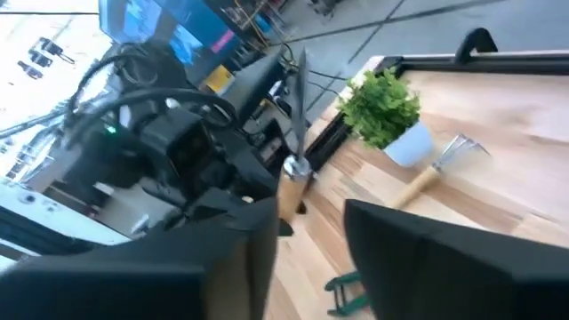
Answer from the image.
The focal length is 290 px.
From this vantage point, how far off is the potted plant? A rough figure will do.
40 cm
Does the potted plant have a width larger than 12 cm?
No
